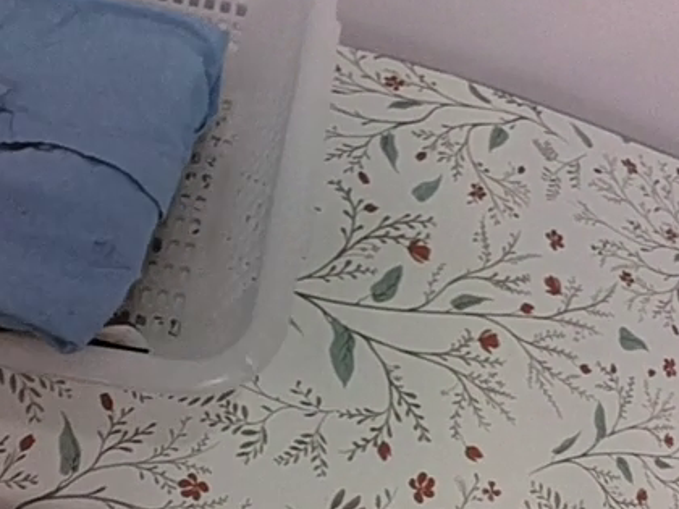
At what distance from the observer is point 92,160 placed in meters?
0.245

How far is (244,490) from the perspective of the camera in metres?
0.267

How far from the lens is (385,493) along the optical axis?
0.285 meters

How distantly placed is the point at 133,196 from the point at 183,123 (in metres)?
0.070

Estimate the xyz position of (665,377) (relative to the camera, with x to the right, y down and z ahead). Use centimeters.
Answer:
(25.4, 9.4, 37.1)

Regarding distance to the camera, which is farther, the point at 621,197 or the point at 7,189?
the point at 621,197

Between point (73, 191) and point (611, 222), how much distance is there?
39.8cm

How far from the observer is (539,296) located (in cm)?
36.9

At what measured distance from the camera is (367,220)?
357mm

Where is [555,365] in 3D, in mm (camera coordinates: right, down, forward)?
(146, 75, 348)

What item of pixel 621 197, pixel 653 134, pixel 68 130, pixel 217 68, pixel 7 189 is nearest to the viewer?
pixel 7 189

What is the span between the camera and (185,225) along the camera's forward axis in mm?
316

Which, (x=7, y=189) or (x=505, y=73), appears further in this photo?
(x=505, y=73)

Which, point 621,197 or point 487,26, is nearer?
point 487,26

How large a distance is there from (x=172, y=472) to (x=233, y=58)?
0.260m

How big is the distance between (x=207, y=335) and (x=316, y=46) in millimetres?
165

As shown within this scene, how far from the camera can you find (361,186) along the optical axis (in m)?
0.367

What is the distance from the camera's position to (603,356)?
362 mm

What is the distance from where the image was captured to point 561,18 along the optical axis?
1.275ft

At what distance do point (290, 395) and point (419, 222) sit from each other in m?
0.146

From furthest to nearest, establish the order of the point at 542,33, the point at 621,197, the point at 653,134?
1. the point at 653,134
2. the point at 621,197
3. the point at 542,33

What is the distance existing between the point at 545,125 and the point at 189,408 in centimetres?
36.5

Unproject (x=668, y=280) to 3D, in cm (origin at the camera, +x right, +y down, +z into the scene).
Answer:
(28.1, 1.9, 41.4)
